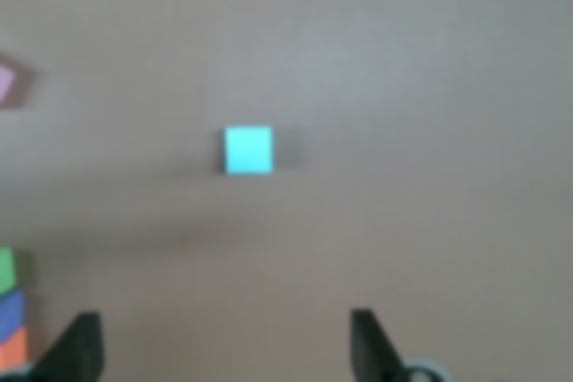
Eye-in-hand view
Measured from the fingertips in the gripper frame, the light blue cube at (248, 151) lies 5 millimetres right, 29 millimetres up and 389 millimetres forward.
